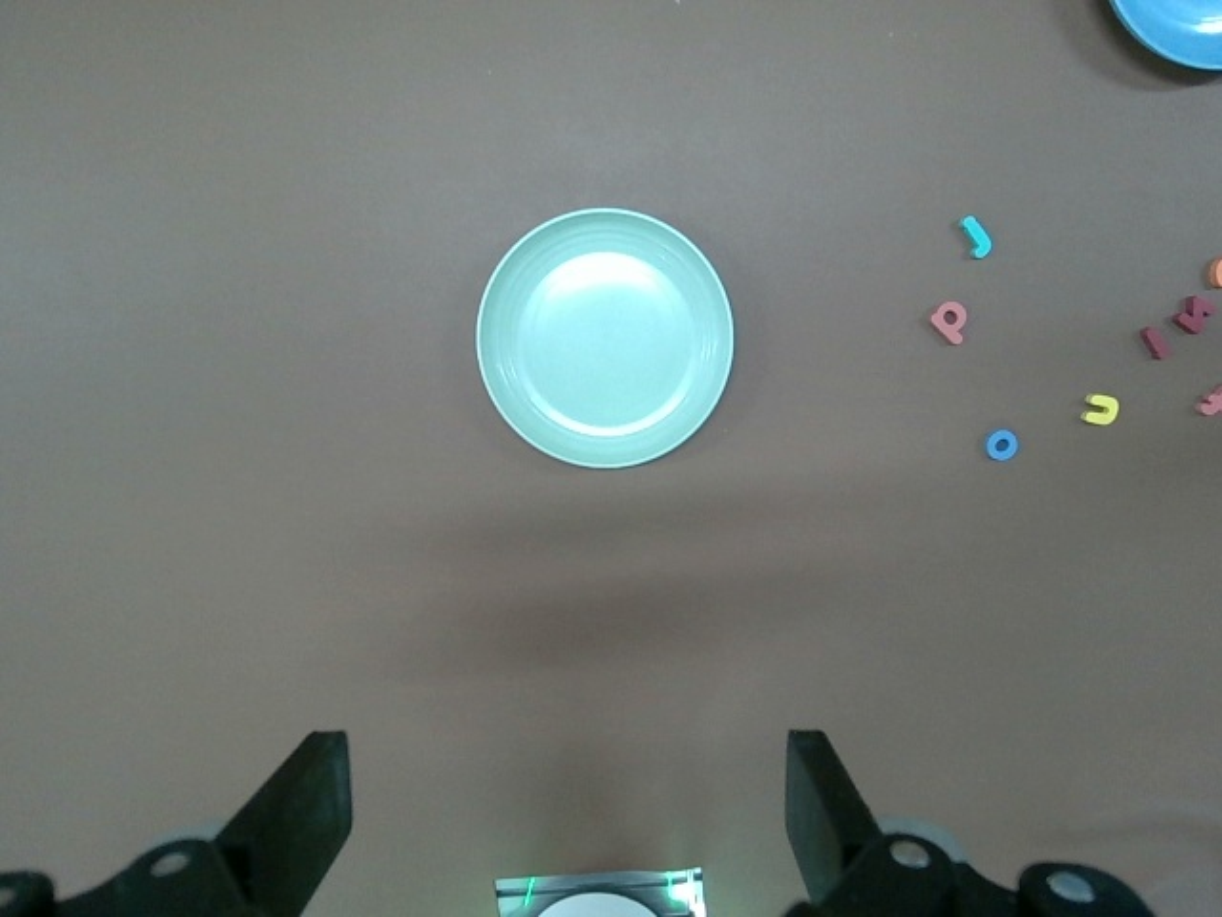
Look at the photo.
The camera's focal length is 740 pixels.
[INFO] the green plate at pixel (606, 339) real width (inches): 8
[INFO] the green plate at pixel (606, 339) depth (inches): 23
